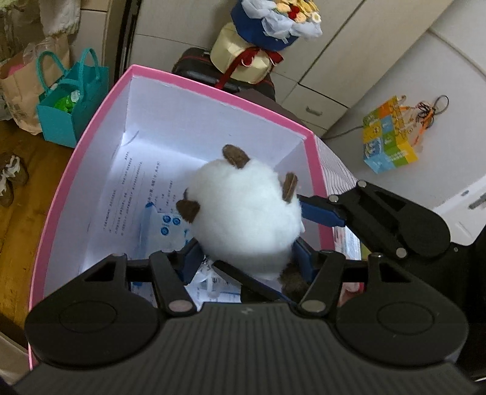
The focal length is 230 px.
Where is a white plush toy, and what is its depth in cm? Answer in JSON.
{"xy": [245, 218], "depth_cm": 11.4}
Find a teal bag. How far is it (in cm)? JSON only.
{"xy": [63, 128], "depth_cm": 55.0}
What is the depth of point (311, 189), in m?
0.22
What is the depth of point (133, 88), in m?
0.19
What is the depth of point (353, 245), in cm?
31.4
